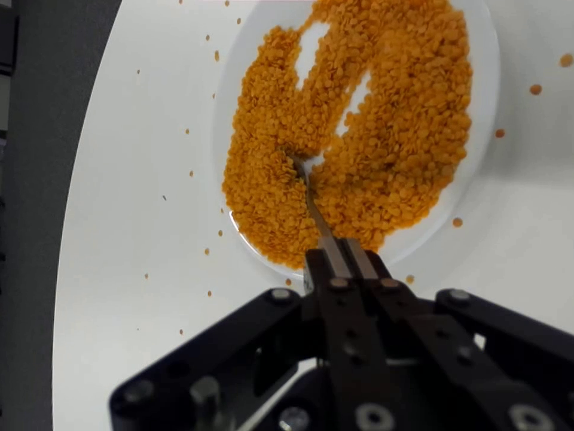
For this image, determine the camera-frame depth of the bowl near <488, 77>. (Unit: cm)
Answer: 17.7
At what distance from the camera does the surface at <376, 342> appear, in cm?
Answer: 9.4
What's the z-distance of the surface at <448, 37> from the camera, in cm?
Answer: 18.9
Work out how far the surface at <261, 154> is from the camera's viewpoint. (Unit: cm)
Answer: 26.8
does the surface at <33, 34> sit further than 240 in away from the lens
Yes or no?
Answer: No
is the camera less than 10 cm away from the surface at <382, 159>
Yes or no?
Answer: No
